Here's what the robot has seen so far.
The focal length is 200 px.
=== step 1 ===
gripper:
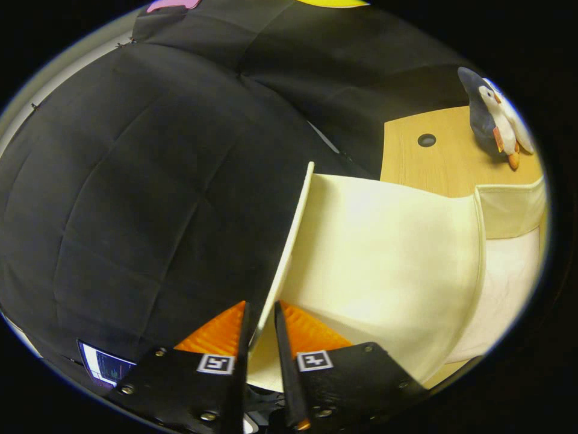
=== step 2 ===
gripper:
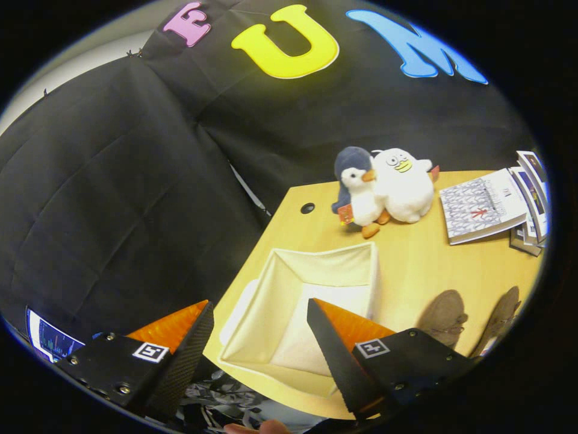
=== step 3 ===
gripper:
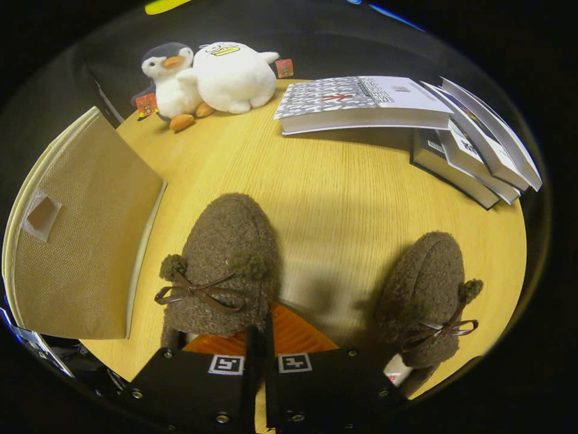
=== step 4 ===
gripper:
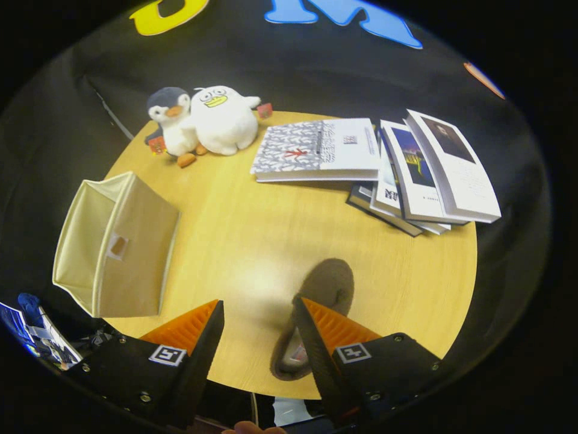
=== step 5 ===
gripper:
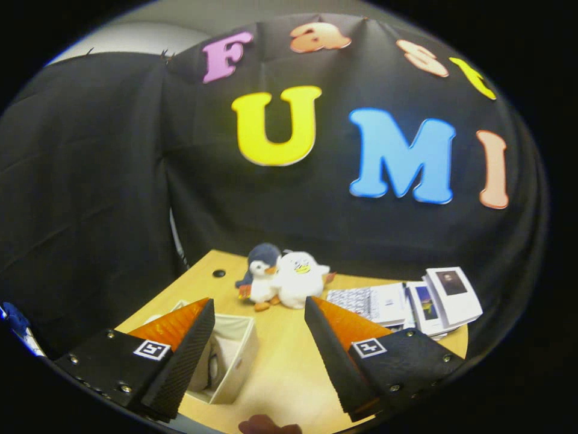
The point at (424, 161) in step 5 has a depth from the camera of four hundred seventy-two millimetres.
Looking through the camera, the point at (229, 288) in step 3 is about one hundred eight millimetres away.
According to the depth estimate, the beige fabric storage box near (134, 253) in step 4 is two hundred forty-four millimetres from the camera.
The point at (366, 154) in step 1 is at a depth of eight hundred sixty-seven millimetres.
